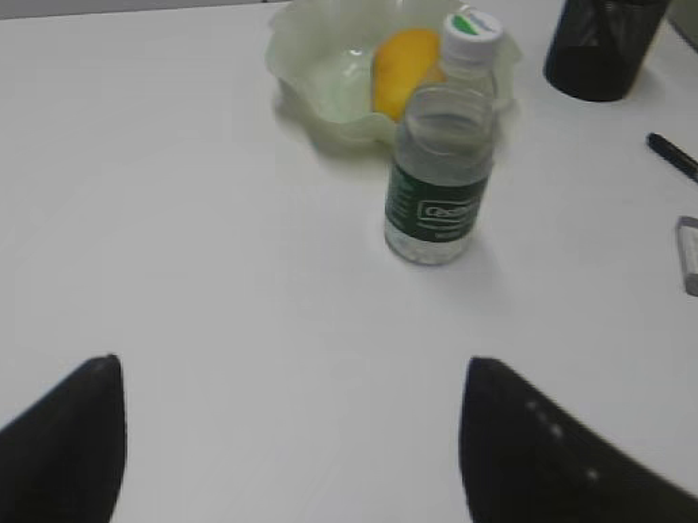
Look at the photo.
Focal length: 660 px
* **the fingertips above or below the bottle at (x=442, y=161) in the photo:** Below.
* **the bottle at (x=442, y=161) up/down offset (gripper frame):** Down by 1 inch.
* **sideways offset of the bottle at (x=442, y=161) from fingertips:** Right by 4 inches.
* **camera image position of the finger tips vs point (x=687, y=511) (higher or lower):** Higher.
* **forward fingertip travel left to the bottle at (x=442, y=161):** 11 inches.
